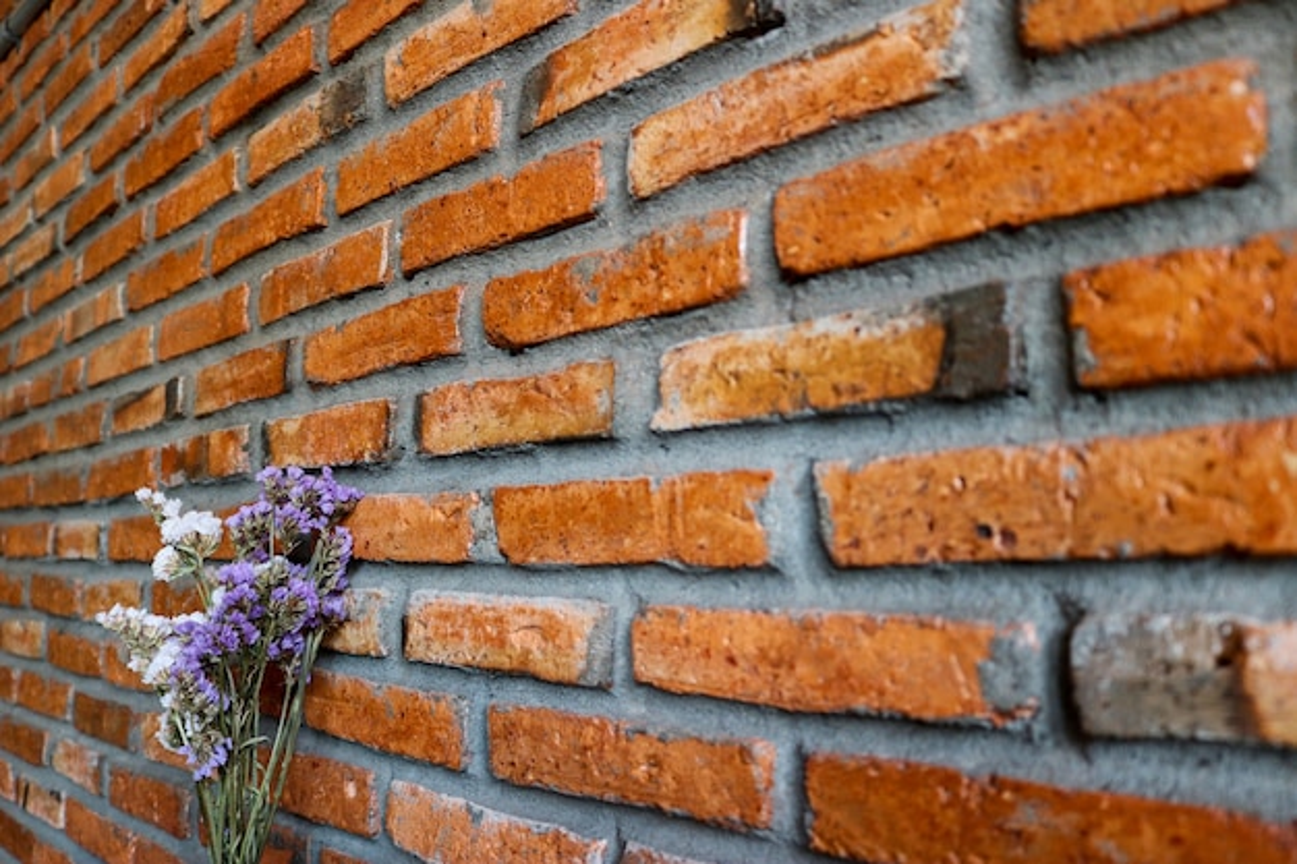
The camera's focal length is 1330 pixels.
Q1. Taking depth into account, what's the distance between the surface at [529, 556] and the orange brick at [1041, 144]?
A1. 288 millimetres

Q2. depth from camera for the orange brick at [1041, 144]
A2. 448 millimetres

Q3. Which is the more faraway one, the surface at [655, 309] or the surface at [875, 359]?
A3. the surface at [655, 309]

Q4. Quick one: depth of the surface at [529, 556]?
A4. 605 millimetres

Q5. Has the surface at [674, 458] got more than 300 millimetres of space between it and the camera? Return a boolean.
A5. true

